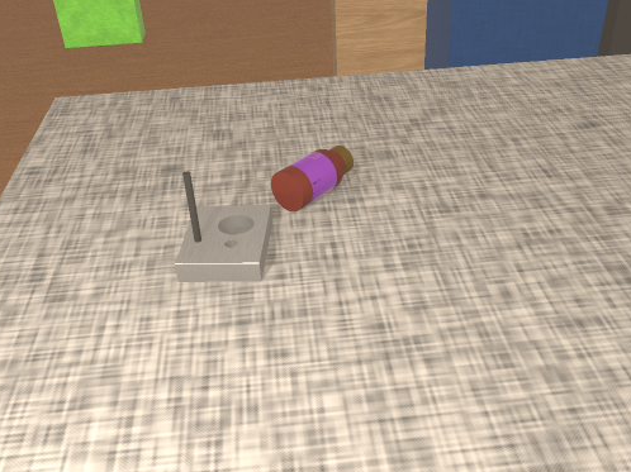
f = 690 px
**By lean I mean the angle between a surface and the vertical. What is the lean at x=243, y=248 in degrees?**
89

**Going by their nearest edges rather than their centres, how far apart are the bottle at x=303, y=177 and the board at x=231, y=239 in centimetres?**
2.4

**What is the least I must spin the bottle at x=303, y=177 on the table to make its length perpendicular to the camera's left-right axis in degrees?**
42

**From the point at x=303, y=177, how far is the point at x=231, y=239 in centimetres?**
10.1

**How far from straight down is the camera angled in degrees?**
57

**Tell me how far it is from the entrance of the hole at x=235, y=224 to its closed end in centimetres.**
1.3

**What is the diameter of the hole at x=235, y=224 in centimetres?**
3.3

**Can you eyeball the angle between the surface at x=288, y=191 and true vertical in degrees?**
0

